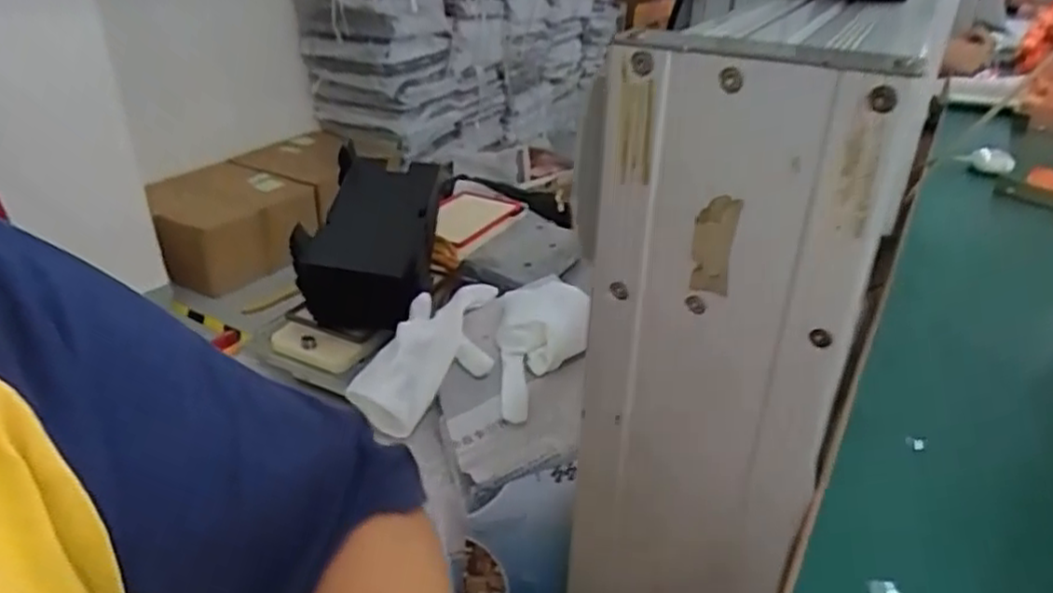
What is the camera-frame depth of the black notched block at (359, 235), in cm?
64.4
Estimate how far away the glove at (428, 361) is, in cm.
58.3
